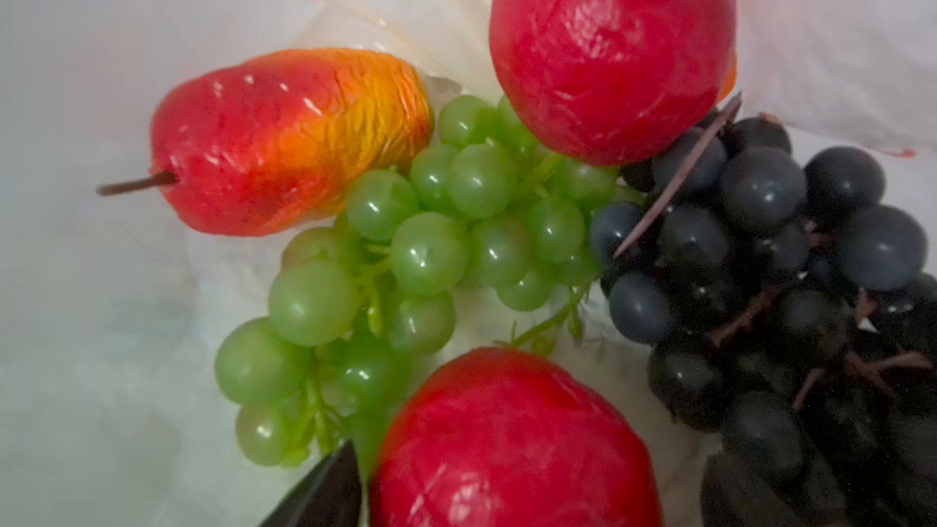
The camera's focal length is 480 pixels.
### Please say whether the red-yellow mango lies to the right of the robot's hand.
no

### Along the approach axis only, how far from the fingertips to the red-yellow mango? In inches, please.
It's 1.9 inches.

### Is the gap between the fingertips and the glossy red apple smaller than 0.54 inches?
no

